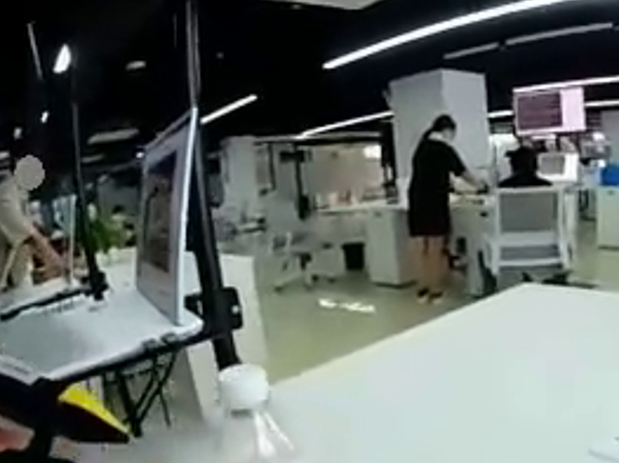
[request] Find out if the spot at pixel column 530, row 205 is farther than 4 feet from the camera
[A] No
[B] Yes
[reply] [B]
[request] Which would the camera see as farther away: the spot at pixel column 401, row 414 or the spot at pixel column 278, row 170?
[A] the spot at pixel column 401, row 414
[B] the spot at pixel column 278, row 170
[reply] [B]
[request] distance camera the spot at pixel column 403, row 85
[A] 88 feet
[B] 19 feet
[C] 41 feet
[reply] [B]
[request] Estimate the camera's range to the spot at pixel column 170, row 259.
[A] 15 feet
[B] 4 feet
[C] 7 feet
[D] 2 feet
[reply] [D]
